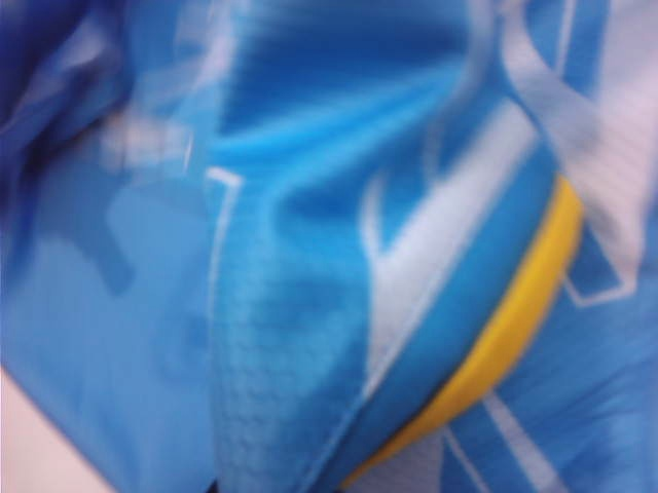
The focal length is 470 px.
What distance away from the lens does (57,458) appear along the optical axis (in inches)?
9.86

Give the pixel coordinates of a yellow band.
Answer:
[505,329]

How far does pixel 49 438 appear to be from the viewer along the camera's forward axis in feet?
0.84
